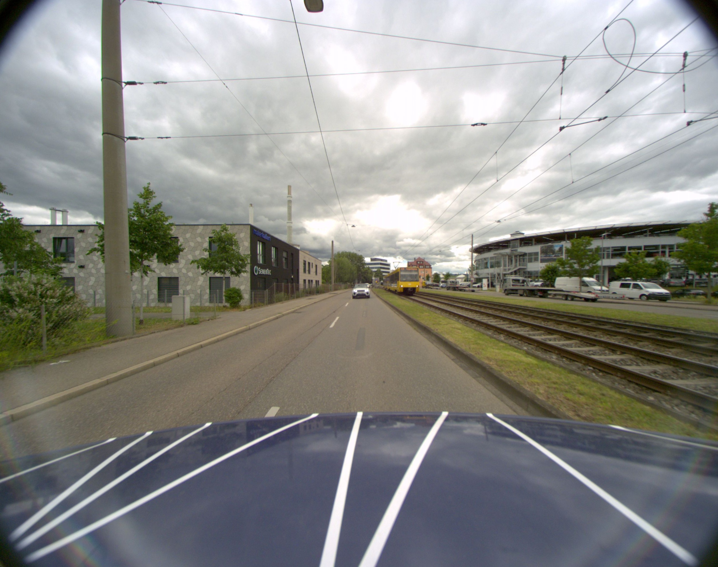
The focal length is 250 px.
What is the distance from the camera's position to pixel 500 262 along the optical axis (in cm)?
6477

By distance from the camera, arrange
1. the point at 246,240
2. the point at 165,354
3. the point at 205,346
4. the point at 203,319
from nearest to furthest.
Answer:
the point at 165,354
the point at 205,346
the point at 203,319
the point at 246,240

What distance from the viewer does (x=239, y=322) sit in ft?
35.8

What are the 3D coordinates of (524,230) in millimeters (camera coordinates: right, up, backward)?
(40690, 13850, -62421)

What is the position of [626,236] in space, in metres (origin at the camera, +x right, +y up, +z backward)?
(51.71, 9.60, -48.94)

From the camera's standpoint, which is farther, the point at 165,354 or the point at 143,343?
the point at 143,343

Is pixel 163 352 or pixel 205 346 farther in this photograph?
pixel 205 346

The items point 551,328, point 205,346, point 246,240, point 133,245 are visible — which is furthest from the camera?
point 246,240

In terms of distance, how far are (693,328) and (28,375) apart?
52.9 feet

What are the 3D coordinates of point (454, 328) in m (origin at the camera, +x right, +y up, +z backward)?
(2.89, -1.29, -7.73)

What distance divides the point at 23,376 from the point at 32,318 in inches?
82.8

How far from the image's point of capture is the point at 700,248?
18168mm

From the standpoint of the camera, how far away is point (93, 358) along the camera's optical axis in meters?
5.69

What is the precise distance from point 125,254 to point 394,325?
9.03 m

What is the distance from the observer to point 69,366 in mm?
5170

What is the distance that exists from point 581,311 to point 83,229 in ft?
129

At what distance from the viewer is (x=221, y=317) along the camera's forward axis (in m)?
11.7

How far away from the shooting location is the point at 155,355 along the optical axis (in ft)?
19.4

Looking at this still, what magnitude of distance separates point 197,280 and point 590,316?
1125 inches

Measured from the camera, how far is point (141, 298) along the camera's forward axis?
31.8 ft

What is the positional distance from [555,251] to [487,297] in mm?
47552

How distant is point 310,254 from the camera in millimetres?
49384

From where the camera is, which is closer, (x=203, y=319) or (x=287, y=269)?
(x=203, y=319)
